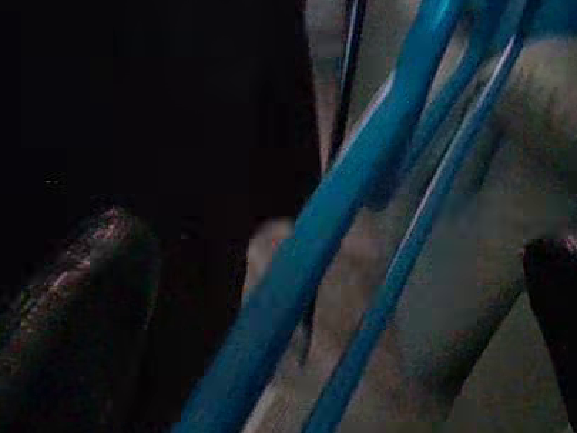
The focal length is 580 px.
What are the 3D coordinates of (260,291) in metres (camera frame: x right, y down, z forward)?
(-0.004, 0.010, 0.080)

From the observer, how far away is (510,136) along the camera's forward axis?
0.558m

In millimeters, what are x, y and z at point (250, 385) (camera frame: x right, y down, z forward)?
(-5, 22, 74)

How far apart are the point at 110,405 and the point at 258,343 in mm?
23

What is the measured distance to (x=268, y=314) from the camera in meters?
0.079

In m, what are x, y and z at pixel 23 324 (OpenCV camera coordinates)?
(-0.030, 0.012, 0.065)

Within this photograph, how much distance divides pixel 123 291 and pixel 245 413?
0.026 meters

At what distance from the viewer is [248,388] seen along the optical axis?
74 millimetres

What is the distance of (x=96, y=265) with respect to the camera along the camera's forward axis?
79 millimetres

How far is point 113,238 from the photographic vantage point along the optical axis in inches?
3.51

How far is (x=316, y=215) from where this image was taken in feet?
0.274

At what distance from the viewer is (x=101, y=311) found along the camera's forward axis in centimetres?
7.7

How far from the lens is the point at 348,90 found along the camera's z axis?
0.701m

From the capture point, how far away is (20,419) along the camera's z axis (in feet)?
0.208
